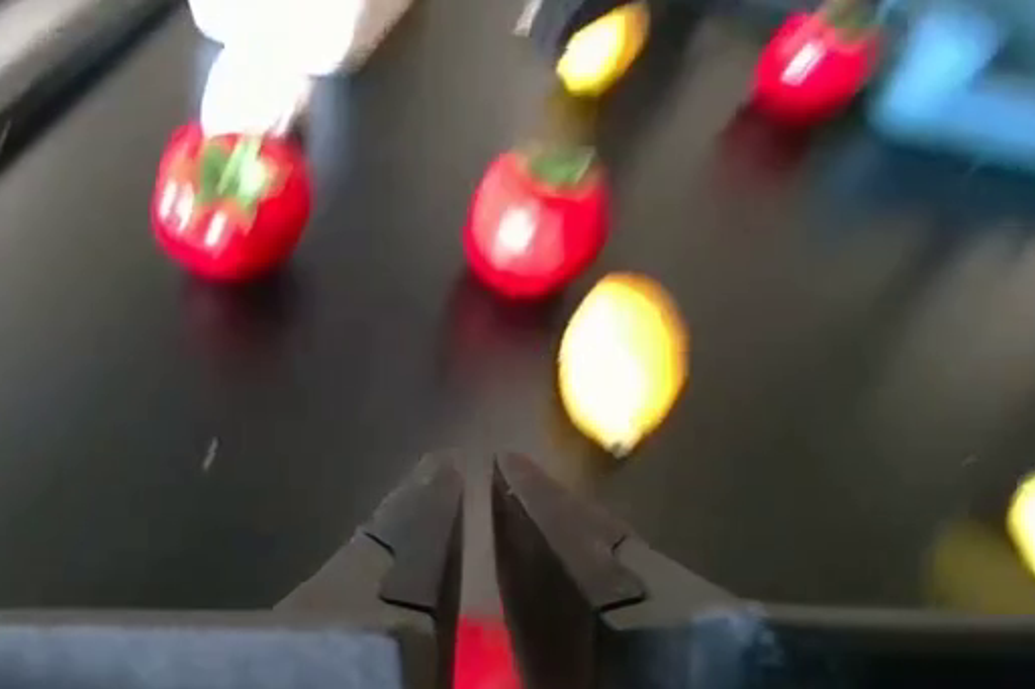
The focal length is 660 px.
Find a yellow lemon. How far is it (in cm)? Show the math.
Pixel: (623, 354)
Opposite edges: (569, 323), (676, 397)
Apparent size = sqrt((676 - 569)^2 + (397 - 323)^2) = 130 px
True size ≈ 5.6 cm
Distance from the camera = focal length * true size / apparent size = 660 * 5.6 / 130 = 28.4 cm
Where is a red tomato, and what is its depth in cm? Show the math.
Pixel: (231, 192)
Opposite edges: (154, 192), (305, 218)
Apparent size = sqrt((305 - 154)^2 + (218 - 192)^2) = 153 px
True size ≈ 6.6 cm
Distance from the camera = focal length * true size / apparent size = 660 * 6.6 / 153 = 28.5 cm
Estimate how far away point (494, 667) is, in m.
0.187
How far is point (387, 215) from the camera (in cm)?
36.2
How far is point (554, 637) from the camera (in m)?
0.071
